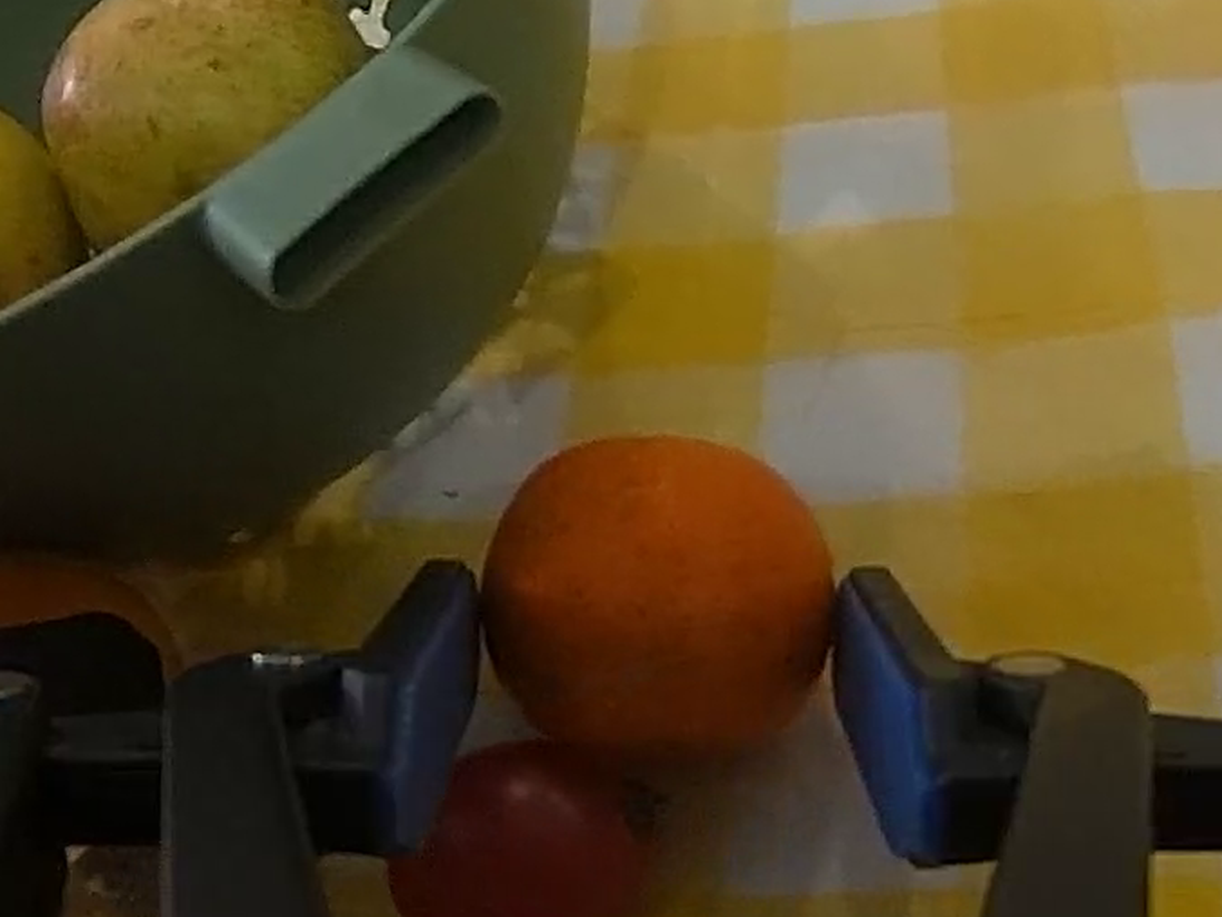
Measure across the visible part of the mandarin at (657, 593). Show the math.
Physical size ≈ 3.5 cm
Edge pixels: (657, 436), (657, 762)
Apparent size = 762 - 436 = 326 px
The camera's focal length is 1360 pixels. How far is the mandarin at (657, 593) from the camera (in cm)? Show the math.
Distance from the camera = focal length · physical size / apparent size = 1360 · 3.5 / 326 = 14.6 cm
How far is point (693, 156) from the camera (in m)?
0.248
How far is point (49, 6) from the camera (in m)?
0.290
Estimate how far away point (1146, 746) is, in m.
0.085
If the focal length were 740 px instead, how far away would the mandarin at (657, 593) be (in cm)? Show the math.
Distance from the camera = focal length · physical size / apparent size = 740 · 3.5 / 326 = 7.9 cm
